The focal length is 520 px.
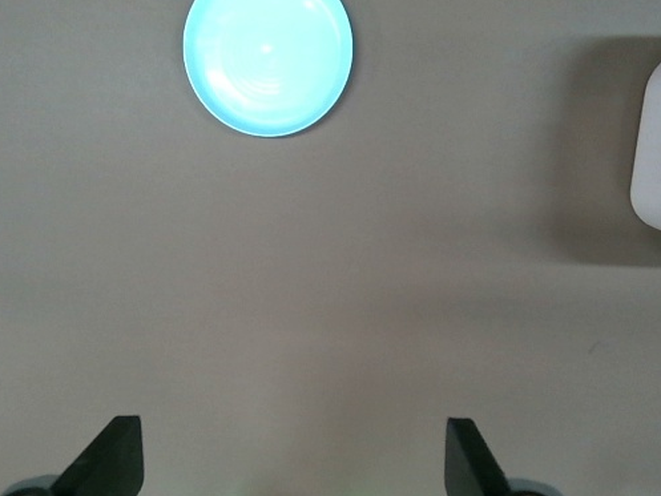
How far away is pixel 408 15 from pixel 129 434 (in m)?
0.543

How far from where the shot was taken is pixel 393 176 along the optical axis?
0.603 metres

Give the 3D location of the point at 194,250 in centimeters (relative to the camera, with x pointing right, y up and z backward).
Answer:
(-16.6, -0.3, -62.8)

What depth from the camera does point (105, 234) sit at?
626 mm

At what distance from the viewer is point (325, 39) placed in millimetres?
566

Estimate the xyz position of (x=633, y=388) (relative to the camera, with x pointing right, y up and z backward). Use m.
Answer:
(0.385, -0.179, -0.652)

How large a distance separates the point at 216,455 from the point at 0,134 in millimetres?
484

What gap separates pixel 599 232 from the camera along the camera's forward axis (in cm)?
61.1

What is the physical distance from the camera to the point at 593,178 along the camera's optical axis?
1.962ft

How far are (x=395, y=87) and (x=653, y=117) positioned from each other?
0.895 ft

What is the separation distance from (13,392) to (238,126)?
0.468 m

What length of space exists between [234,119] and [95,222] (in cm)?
21.6

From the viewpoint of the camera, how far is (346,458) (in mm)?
683

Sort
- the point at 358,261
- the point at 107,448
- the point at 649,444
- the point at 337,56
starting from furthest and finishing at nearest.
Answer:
1. the point at 649,444
2. the point at 358,261
3. the point at 337,56
4. the point at 107,448

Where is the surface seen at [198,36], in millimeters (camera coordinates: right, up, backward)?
(-145, 232, -564)

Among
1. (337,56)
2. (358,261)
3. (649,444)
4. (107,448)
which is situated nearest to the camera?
(107,448)

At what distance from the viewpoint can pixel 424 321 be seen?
0.640 metres

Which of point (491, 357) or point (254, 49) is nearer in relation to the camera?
point (254, 49)

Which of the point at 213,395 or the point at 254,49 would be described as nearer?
the point at 254,49

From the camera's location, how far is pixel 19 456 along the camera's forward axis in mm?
696

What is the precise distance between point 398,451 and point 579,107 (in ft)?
1.572

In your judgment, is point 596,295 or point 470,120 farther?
point 596,295

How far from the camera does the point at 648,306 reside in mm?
628
